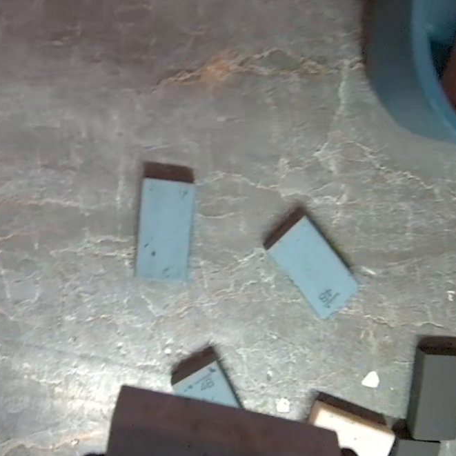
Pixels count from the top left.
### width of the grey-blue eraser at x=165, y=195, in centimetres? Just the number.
2.4

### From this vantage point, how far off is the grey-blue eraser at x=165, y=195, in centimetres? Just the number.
21.2

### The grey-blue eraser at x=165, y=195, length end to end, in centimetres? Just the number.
4.3

